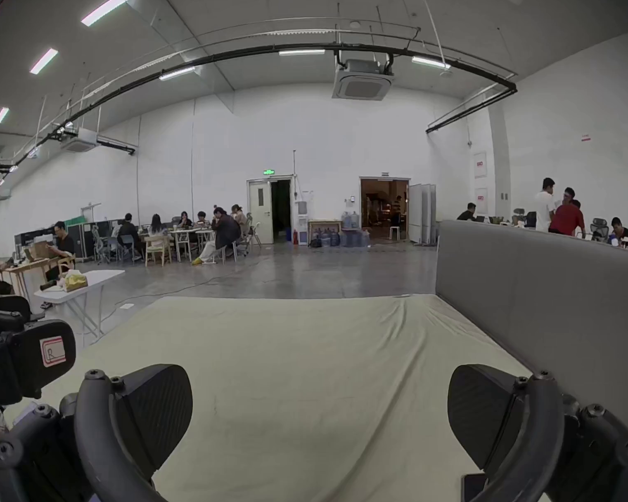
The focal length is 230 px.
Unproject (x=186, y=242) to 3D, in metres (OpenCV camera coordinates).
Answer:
(-2.985, -0.209, 4.969)

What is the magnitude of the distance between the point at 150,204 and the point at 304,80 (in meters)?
6.124

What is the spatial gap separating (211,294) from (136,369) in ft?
7.752

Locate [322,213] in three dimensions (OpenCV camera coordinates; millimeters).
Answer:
(247, -1069, 6690)

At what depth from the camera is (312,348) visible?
0.931 metres

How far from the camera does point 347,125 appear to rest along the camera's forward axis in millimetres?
6168

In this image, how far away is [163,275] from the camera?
383.8 cm

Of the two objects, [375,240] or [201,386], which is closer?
[201,386]

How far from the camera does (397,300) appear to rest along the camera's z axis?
1.390 meters

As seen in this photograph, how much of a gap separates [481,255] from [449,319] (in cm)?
37.3

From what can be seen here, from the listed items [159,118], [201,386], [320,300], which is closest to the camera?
[201,386]

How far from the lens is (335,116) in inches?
241.11

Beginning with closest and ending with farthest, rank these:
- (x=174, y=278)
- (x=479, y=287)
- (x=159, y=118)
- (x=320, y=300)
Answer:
(x=479, y=287) → (x=320, y=300) → (x=174, y=278) → (x=159, y=118)

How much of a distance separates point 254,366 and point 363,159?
21.499ft

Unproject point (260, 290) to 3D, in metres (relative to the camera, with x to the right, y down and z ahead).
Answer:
(-0.729, 0.539, 3.126)

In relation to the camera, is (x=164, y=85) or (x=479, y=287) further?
(x=164, y=85)

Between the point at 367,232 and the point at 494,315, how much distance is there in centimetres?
551.8

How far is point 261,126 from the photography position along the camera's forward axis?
6183mm

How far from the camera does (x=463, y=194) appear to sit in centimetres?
624.6

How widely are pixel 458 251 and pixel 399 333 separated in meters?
0.596

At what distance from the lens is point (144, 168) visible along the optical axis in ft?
20.310

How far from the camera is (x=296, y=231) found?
22.299 ft

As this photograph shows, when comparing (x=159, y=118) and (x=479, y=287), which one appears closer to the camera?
(x=479, y=287)
